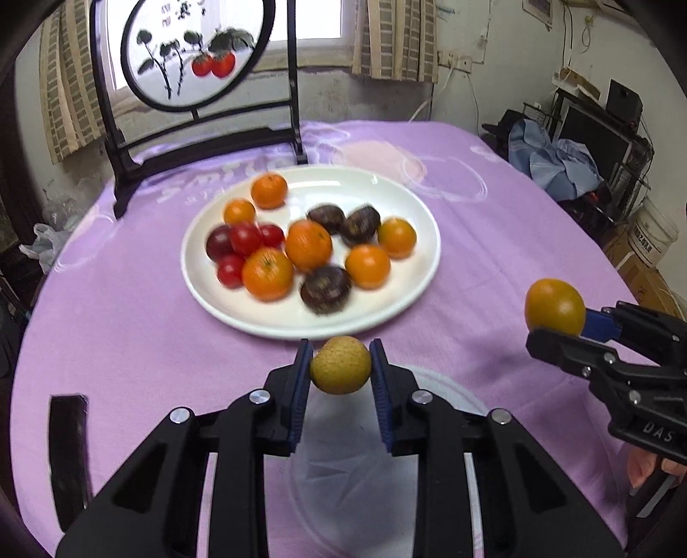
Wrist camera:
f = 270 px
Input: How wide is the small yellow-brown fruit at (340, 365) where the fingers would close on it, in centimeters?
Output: 2.7 cm.
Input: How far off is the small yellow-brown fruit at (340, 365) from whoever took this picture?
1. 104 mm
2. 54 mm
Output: 1. 104 mm
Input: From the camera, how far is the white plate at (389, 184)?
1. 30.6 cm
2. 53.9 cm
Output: 1. 30.6 cm
